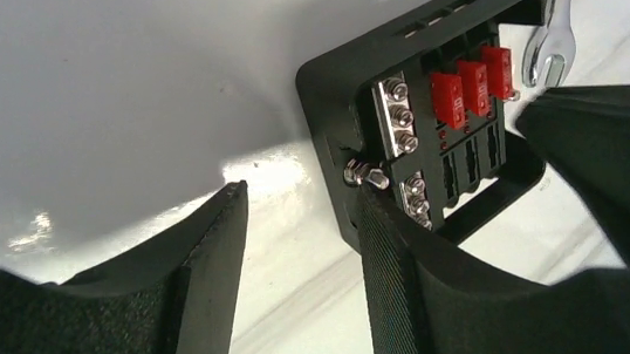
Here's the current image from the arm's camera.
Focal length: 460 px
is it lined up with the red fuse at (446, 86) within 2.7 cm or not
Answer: no
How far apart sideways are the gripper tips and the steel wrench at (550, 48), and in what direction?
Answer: Best guess: 12.5 cm to the right.
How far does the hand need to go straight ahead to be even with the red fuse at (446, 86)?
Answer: 2.4 cm.
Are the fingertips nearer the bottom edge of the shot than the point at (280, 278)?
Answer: No.
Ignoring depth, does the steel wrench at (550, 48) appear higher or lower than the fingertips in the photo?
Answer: The steel wrench at (550, 48) is higher in the photo.
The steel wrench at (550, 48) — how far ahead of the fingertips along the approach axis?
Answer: About 8.7 cm along the axis.
